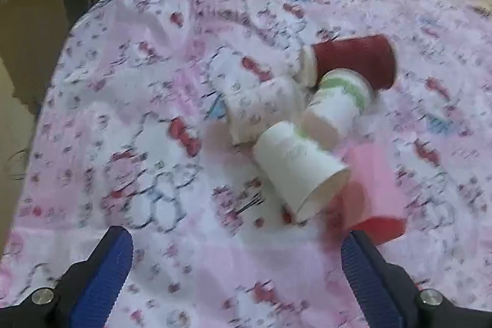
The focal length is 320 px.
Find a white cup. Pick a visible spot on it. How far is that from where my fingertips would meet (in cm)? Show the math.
Where the fingertips would meet: at (235, 231), depth ≈ 13.1 cm
White cup: at (306, 177), depth ≈ 26.7 cm
Ahead = object depth − fingertip depth = 26.7 − 13.1 = 13.6 cm
Right of the fingertips ≈ 6.1 cm
Down from the fingertips ≈ -1.0 cm
Total distance = √(ahead² + right² + down²) = √(13.6² + 6.1² + (-1.0)²) = 14.9 cm
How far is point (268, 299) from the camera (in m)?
0.256
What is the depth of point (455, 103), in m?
0.454
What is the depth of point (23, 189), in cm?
29.6
